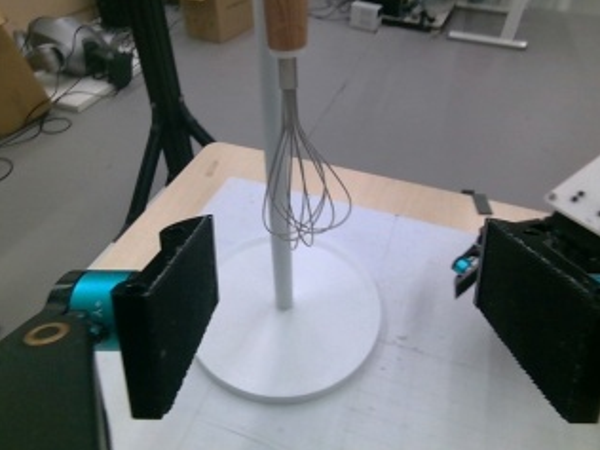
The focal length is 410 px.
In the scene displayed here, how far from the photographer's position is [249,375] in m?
0.386

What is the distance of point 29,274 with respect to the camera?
1274 millimetres

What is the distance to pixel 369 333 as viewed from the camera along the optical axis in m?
0.418

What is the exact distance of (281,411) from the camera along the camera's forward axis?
1.229 feet

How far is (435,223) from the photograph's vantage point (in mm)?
572

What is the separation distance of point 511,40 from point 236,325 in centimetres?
291.1

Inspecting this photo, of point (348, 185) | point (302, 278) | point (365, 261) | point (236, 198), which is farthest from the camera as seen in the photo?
point (348, 185)

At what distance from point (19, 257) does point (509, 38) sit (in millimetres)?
2925

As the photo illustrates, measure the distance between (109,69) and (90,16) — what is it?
3.507ft

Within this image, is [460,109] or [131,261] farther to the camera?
[460,109]

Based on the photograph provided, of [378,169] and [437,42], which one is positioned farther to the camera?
[437,42]

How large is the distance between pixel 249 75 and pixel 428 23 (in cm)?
132.4

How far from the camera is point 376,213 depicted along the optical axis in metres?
0.565

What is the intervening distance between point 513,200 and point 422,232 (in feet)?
4.000

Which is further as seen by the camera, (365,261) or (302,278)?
(365,261)

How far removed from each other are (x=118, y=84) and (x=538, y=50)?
8.311 feet

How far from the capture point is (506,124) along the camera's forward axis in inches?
76.71

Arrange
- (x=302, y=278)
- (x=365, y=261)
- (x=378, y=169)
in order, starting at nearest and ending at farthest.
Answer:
(x=302, y=278), (x=365, y=261), (x=378, y=169)

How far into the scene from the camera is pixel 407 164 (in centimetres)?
171.4

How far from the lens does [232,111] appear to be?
1975 mm

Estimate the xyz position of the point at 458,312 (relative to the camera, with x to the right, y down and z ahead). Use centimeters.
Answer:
(17.5, 9.7, 45.2)

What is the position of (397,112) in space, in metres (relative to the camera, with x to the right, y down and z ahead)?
(0.480, -0.549, 2.008)

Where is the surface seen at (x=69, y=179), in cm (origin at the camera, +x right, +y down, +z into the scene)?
(-88.9, -17.6, 159.9)
